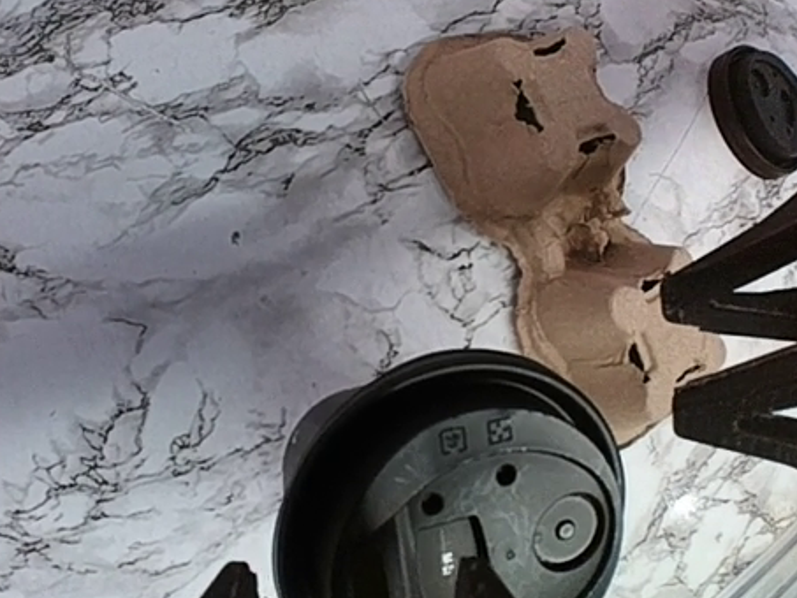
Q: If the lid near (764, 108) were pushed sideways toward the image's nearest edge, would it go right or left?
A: right
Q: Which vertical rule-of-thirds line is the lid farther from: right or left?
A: left
